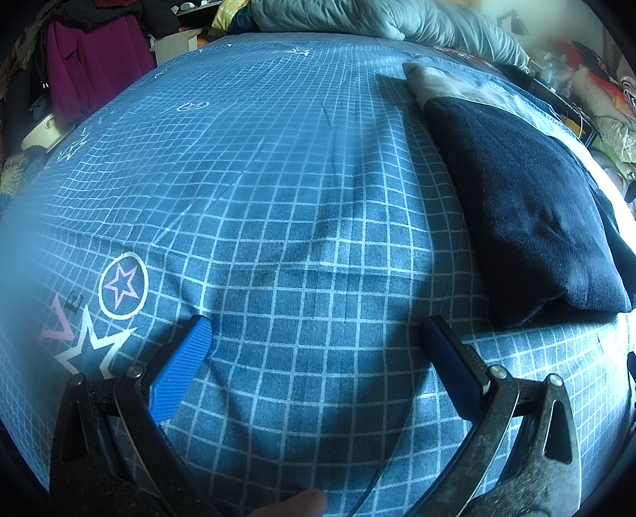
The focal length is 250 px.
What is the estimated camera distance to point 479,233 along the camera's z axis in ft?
0.435

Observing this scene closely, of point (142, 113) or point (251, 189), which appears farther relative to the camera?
point (142, 113)

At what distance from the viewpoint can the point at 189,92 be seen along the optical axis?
0.252 meters

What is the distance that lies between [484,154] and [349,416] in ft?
0.683

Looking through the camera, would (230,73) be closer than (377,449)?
No

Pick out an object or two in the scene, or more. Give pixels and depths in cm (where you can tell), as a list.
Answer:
- purple garment (92, 67)
- blue checked bedsheet (278, 198): 16.3 cm
- dark navy folded garment (524, 198)

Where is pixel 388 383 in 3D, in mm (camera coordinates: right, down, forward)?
(38, 65, 110)

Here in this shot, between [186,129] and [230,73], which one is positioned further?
[230,73]

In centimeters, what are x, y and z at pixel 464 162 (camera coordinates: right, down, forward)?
(12.0, -7.7, 15.7)

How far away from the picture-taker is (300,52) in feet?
1.147

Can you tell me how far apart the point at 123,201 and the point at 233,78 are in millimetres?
245

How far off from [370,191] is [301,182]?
0.049m

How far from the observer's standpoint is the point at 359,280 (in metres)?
0.136

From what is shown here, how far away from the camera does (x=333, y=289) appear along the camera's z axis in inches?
5.28

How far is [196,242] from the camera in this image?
0.480 ft

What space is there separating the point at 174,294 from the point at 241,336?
51mm

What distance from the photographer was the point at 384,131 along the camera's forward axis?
0.200 metres

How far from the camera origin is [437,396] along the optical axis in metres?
0.104
